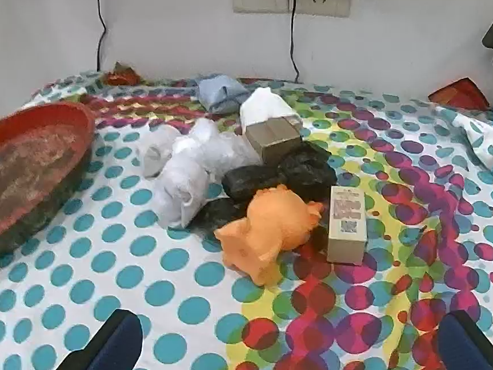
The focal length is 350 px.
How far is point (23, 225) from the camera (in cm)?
27.6
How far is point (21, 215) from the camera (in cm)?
26.4
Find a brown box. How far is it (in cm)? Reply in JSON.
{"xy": [272, 138], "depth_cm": 33.0}
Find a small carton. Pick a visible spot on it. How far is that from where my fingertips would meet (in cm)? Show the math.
Where the fingertips would meet: pixel (292, 308), depth: about 12.9 cm
Small carton: pixel (347, 232), depth: about 26.1 cm
Forward = object depth - fingertip depth = 26.1 - 12.9 = 13.2 cm
Right of the fingertips: about 4.2 cm
Down from the fingertips: about -2.1 cm
Total distance = sqrt(forward^2 + right^2 + down^2) = sqrt(13.2^2 + 4.2^2 + (-2.1)^2) = 14.0 cm
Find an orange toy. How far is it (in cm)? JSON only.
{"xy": [271, 232], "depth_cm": 24.9}
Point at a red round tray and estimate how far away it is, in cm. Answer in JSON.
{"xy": [0, 172], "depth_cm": 37.9}
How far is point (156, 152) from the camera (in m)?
0.344
